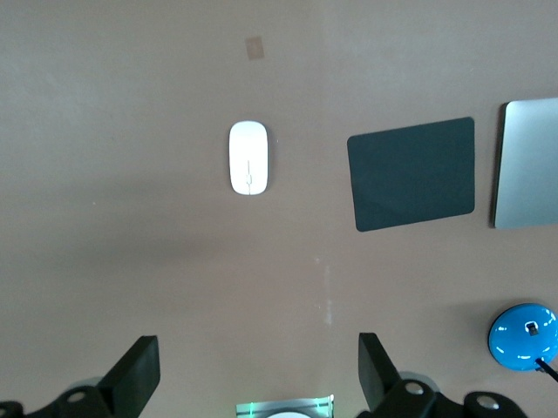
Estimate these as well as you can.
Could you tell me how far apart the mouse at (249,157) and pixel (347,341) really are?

Best guess: 39.2 cm.

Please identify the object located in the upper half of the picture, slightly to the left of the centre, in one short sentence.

It is a white computer mouse.

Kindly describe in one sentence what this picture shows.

The picture shows a plain, light brownish-grey surface holding a white computer mouse, a dark rectangular mat, a flat silver object at the right edge, a round blue object at the lower right and a partly visible object at the bottom edge, with black gripper fingers in the foreground.

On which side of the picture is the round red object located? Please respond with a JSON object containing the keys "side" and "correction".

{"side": "right", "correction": "The round object is blue, not red."}

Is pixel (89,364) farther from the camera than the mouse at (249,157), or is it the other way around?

pixel (89,364)

